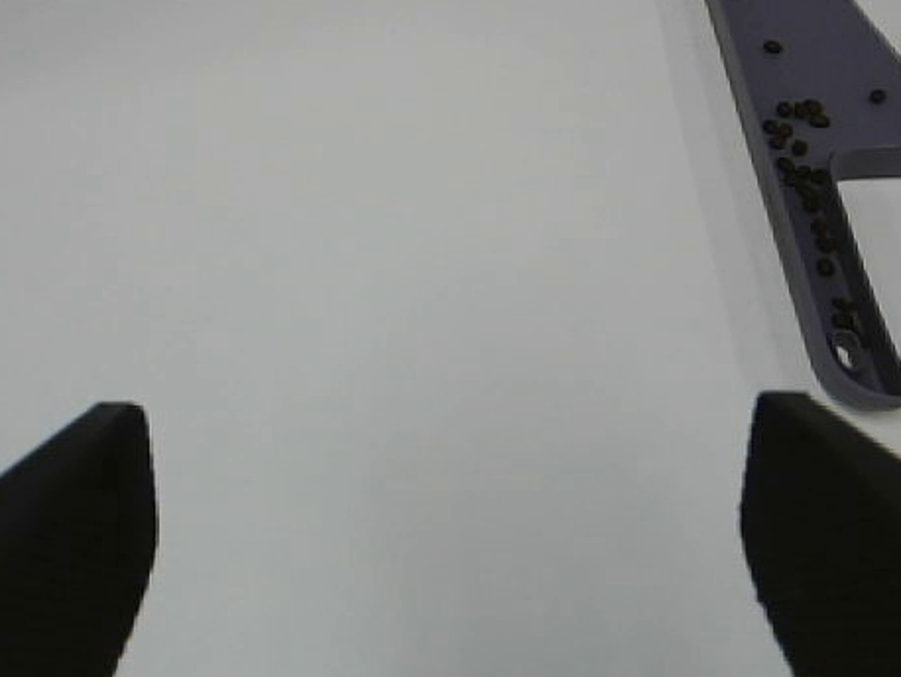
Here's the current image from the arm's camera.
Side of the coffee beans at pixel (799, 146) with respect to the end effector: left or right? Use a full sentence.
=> Aligning the TCP with the coffee beans at pixel (799, 146) requires a shift to the right.
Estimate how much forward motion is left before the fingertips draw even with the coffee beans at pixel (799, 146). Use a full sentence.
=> The forward offset of the coffee beans at pixel (799, 146) from the gripper's fingertips along the gripper's pointing direction is 35.6 cm.
